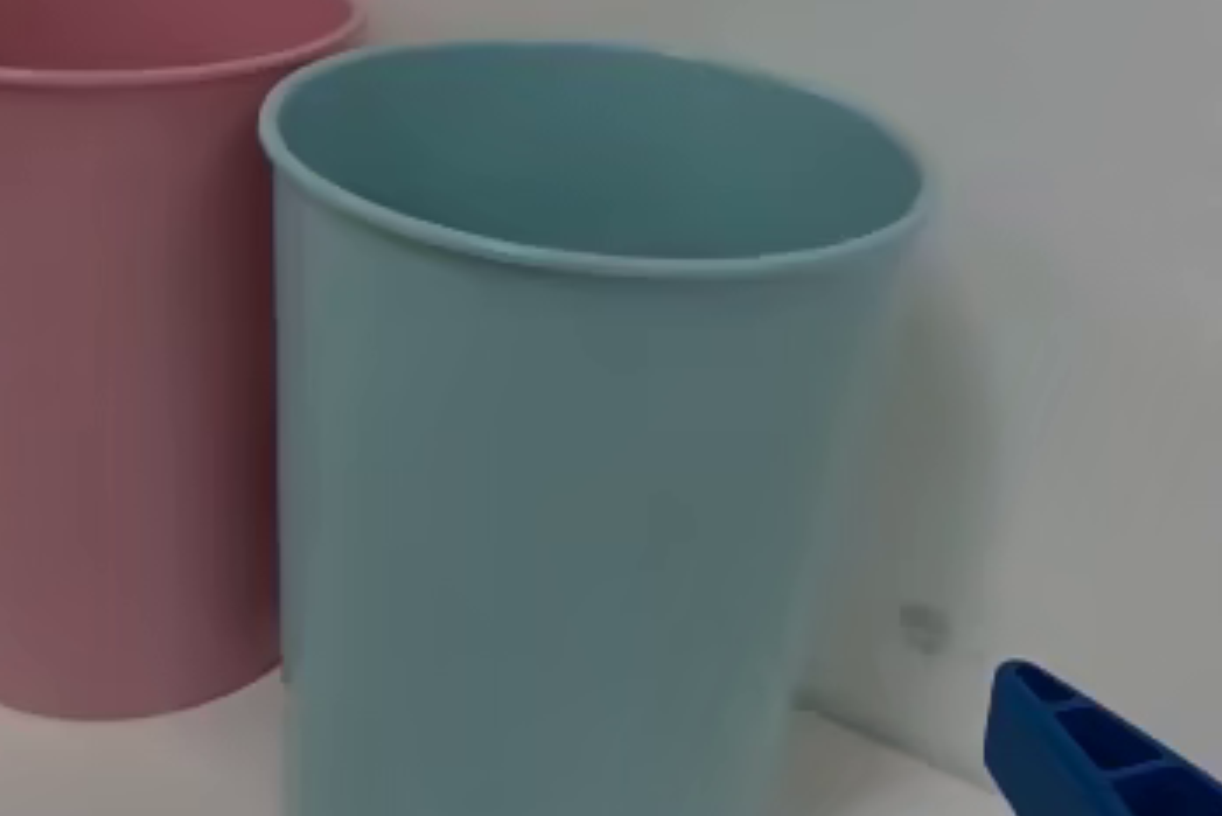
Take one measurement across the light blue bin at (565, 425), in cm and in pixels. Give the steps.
Physical size ≈ 13.9 cm
Edges: (281, 524), (827, 504)
Apparent size = √((827 − 281)² + (524 − 504)²) = 546 px
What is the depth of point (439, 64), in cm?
39.9
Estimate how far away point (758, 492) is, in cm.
31.1
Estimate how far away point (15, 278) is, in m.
0.384
